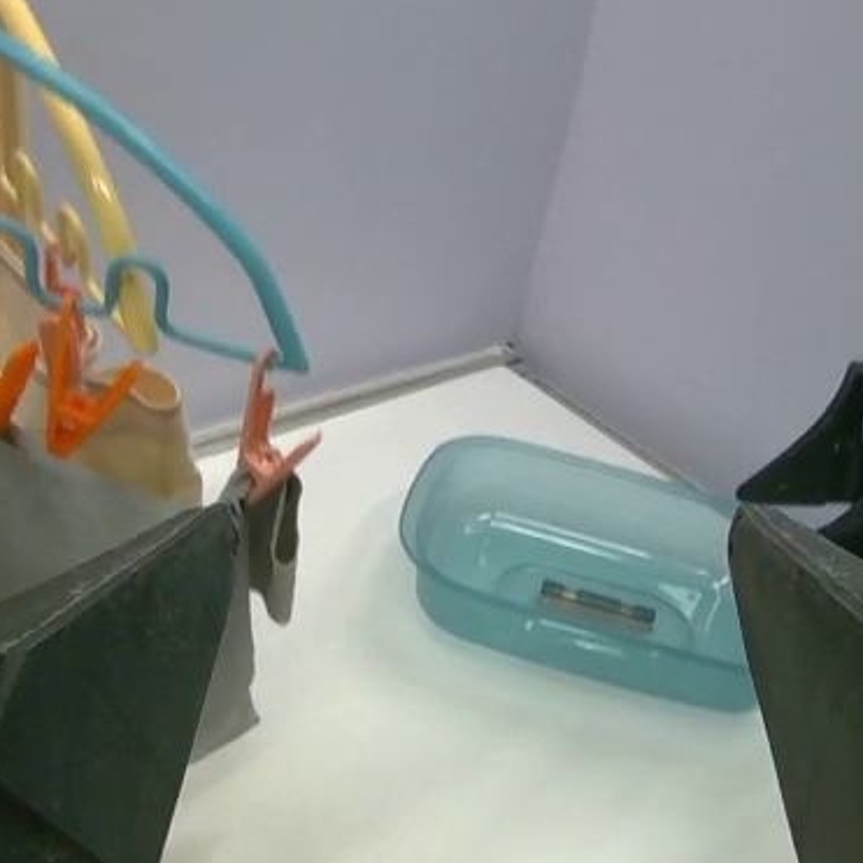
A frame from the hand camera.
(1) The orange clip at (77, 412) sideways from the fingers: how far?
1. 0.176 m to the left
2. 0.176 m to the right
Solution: 1
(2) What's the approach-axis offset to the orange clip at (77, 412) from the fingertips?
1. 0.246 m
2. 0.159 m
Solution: 2
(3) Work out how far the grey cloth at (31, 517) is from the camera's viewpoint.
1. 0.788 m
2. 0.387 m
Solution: 2
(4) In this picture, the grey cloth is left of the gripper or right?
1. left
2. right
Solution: 1
